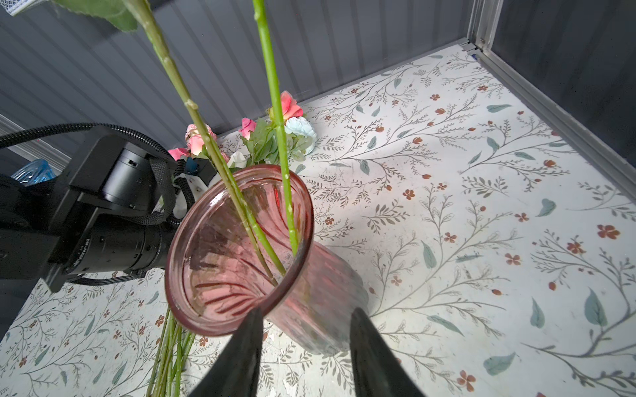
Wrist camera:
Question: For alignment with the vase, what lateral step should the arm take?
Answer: 0.057 meters left

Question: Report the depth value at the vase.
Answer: about 0.151 meters

